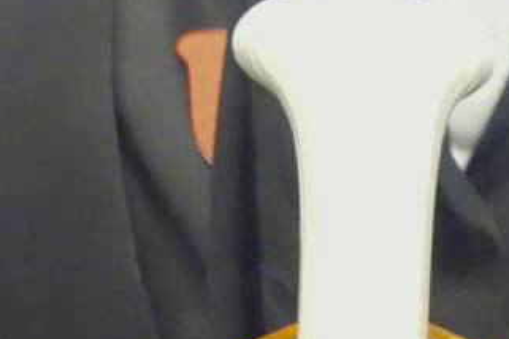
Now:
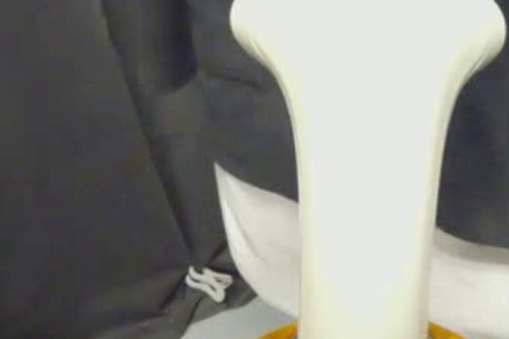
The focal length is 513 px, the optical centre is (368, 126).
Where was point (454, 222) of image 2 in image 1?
out of view
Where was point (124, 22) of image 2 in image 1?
[156, 261]
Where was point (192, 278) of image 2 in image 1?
out of view
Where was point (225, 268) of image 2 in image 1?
out of view
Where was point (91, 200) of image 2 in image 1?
out of view
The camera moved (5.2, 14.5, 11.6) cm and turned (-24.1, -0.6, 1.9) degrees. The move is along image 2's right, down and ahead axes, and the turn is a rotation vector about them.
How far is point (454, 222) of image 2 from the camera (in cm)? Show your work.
In image 1: out of view, so can't triangulate
Estimated depth ≈ 32.5 cm
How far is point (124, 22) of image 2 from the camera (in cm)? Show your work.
In image 1: (156, 261)
Lens distortion: too large to triangulate
Estimated depth ≈ 90.6 cm
